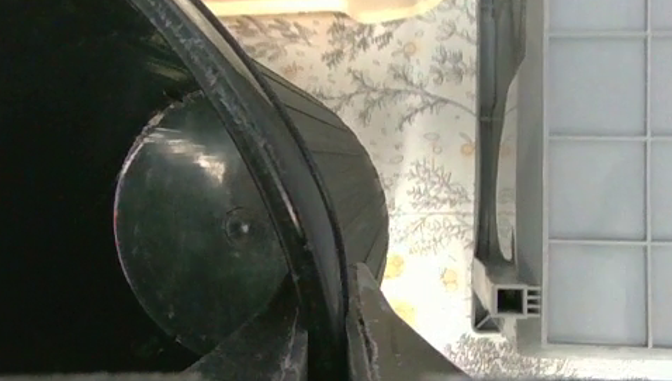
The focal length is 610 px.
Has point (425, 56) got more than 10 in of space between it and the camera?
Yes.

Is point (120, 356) nearer than 17 in to the camera or not?
Yes.

Checking: how far is point (512, 191) from my camera right now (inches)? Round it.
13 in.

does the camera sit more than 30 in from point (617, 61)
No.

Estimate how far from the lens point (536, 324) is. [inches] Round it.
12 in.

